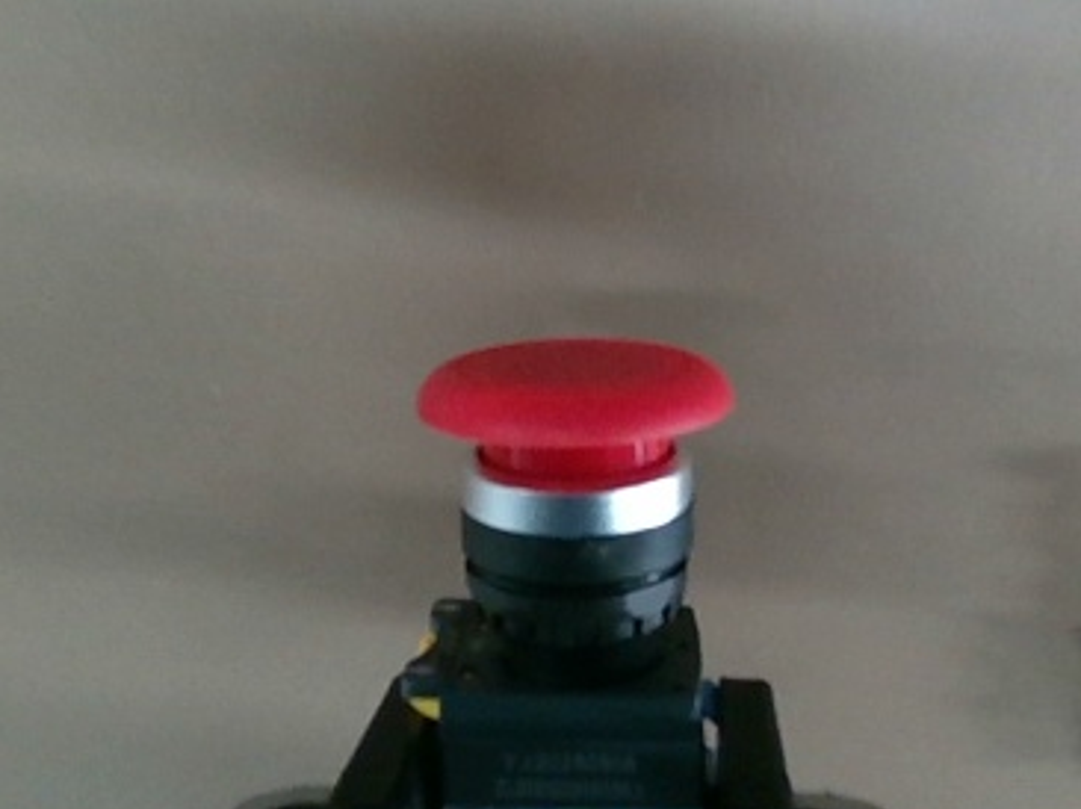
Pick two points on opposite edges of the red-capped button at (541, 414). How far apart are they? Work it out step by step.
Actual span ≈ 3.7 cm
Edge pixels: (420, 414), (725, 414)
Apparent span = 725 - 420 = 305 px
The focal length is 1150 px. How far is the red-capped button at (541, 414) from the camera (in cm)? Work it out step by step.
Depth = focal length × actual span / apparent span = 1150 × 3.7 / 305 = 14.0 cm
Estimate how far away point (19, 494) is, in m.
0.230
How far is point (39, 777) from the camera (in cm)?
25.3
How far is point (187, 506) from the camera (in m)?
0.232
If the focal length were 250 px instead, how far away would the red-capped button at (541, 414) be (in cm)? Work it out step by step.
Depth = focal length × actual span / apparent span = 250 × 3.7 / 305 = 3.0 cm
